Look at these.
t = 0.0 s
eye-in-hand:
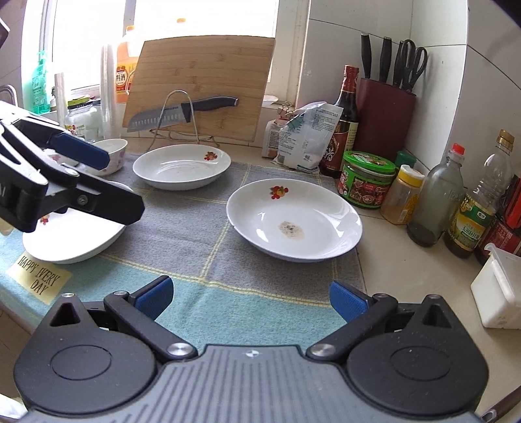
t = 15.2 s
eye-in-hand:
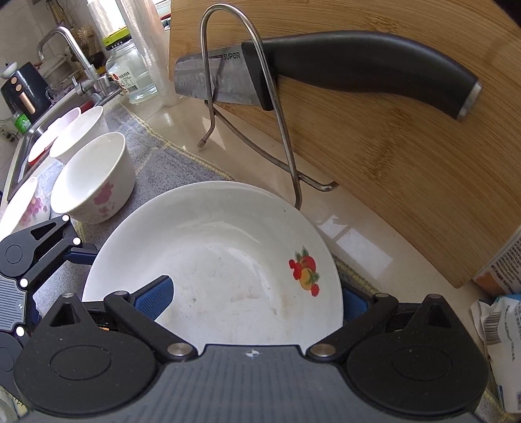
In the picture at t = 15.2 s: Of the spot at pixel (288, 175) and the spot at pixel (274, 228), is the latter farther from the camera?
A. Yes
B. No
B

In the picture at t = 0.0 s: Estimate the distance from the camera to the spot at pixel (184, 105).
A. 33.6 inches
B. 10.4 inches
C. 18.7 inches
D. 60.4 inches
C

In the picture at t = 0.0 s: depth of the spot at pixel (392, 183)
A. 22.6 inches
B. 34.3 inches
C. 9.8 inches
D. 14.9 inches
D

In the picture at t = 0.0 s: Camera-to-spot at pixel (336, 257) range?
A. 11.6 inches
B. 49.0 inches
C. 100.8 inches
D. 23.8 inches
A

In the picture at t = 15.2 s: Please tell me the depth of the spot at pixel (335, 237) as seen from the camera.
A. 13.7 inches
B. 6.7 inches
B

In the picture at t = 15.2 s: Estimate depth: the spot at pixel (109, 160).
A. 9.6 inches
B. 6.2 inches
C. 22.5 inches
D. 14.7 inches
A

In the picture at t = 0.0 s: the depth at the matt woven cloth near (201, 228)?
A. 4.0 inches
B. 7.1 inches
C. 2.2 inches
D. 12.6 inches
D

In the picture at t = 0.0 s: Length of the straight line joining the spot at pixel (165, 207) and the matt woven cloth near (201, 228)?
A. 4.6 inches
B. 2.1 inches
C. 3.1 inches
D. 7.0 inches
C

